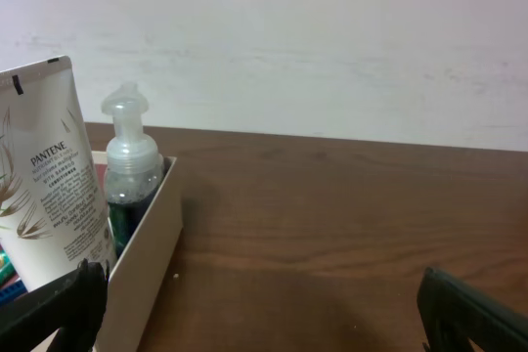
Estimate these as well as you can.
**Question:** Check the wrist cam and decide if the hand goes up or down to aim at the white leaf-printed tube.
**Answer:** up

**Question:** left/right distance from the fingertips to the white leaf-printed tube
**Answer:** left 4.4 inches

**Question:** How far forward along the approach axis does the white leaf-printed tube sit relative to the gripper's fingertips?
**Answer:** about 2.5 inches

